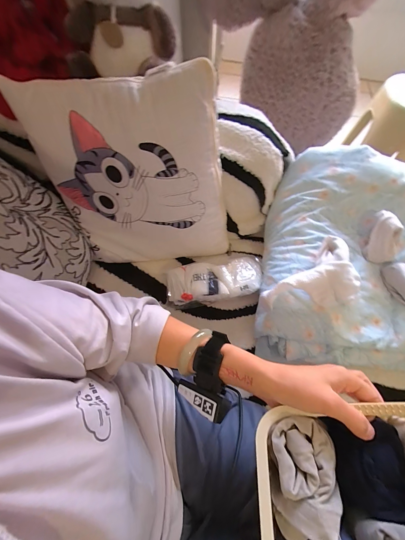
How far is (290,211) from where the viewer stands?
515 mm

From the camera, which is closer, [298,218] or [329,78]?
[298,218]

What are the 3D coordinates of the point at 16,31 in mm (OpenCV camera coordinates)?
(-325, -418, 459)

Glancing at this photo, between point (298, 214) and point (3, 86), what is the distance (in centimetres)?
56.9

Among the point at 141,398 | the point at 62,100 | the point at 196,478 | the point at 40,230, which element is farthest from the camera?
the point at 40,230

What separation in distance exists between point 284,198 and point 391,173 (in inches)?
8.55

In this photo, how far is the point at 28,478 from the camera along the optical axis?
0.552 feet

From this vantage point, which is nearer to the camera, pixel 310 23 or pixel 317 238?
pixel 317 238

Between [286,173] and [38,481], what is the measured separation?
0.61 m

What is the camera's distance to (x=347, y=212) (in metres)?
0.49

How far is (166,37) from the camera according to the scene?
0.43 meters

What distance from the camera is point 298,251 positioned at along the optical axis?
0.48 meters

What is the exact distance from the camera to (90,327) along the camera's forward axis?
0.26 metres

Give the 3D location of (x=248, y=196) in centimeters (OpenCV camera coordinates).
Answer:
(10.4, -16.3, 53.5)

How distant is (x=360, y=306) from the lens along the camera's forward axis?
444 millimetres

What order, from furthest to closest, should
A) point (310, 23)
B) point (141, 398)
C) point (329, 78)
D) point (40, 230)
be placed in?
point (329, 78), point (310, 23), point (40, 230), point (141, 398)

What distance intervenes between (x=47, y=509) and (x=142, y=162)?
0.41 m

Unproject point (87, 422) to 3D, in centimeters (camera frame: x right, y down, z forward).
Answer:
(-10.8, 14.6, 22.5)

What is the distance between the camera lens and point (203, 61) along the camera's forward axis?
32.8cm

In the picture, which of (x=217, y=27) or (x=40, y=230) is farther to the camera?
(x=217, y=27)

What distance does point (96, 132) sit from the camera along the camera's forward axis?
39.7cm

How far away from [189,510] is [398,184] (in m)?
0.68

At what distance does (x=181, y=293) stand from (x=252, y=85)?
23.94 inches
